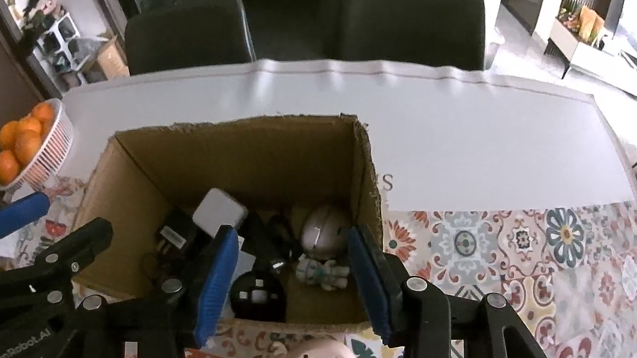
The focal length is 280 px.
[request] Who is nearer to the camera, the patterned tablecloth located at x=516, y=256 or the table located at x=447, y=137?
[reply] patterned tablecloth
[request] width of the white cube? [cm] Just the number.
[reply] 4.6
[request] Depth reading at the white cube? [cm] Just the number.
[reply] 27.0
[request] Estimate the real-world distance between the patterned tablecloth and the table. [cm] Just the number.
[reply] 19.6
